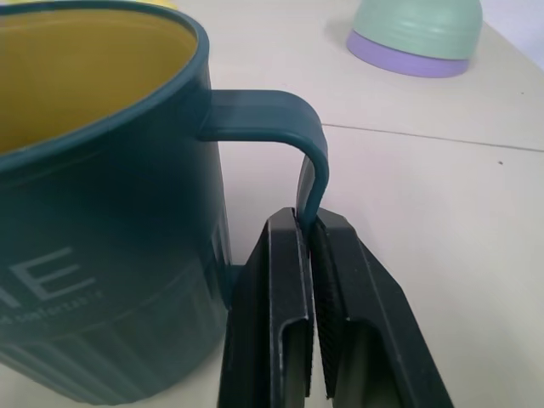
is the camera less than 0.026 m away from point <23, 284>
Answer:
No
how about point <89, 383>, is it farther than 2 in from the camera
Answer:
Yes
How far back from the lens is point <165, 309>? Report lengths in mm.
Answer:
83
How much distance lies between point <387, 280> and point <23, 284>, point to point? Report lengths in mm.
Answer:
68
